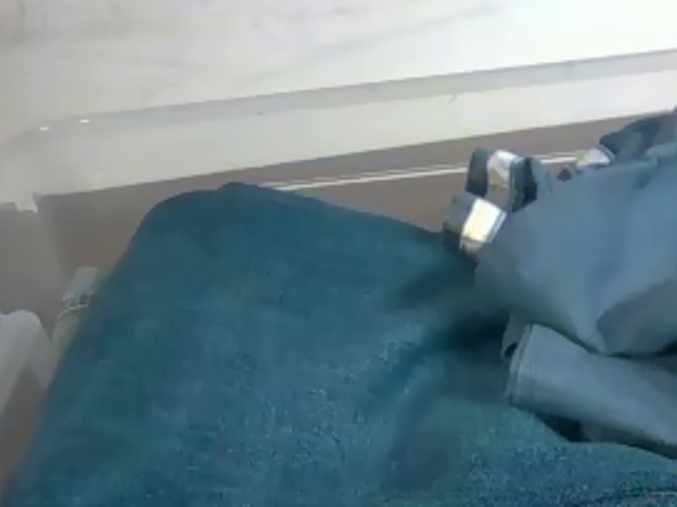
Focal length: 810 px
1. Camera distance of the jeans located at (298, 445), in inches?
8.5 inches.
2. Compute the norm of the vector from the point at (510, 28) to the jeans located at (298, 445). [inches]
17.9 inches.
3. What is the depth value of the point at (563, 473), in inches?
7.2 inches.
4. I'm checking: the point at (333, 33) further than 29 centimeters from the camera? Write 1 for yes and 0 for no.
1
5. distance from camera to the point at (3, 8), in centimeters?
56.0 centimeters.
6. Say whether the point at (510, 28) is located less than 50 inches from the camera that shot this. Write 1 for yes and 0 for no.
1
